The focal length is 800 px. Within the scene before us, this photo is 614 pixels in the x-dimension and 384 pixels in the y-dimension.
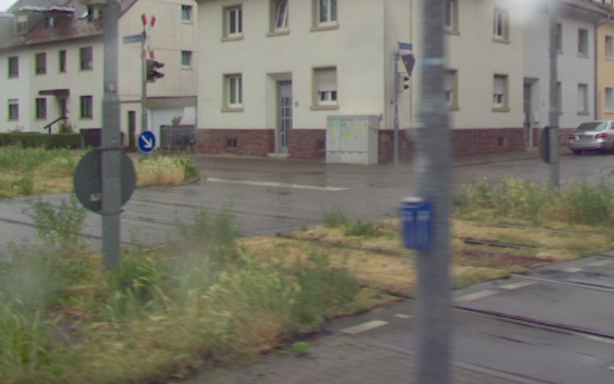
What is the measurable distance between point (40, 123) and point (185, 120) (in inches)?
702

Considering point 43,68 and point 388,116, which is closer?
point 388,116

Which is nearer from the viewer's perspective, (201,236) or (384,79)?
(201,236)

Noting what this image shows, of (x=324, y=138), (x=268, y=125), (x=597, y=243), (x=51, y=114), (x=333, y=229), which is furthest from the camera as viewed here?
(x=51, y=114)

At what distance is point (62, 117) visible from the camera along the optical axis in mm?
50893

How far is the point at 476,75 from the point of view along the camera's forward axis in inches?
1212

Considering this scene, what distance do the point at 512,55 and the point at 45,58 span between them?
31320 mm

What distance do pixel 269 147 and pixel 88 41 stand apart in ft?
65.9

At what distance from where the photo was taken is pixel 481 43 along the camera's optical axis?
31.0m

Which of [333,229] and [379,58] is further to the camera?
[379,58]

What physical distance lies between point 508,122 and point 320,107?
8.87m

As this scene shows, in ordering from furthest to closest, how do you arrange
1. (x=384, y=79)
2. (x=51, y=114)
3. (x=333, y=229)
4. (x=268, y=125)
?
(x=51, y=114) > (x=268, y=125) > (x=384, y=79) > (x=333, y=229)

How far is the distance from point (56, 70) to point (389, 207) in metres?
41.0

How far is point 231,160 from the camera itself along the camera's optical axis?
32.8 m

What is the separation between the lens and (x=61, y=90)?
165 feet

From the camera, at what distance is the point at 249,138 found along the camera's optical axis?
3185 cm

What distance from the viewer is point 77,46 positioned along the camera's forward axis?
48649 mm

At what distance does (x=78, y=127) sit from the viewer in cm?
4898

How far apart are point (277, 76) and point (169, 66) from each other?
1991 centimetres

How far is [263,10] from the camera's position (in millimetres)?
30819

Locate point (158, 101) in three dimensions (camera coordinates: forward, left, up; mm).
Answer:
(48404, 8715, 5298)

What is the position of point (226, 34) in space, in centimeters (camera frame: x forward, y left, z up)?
(3302, 326, 632)

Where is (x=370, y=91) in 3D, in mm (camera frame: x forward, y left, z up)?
(26890, -2187, 3299)
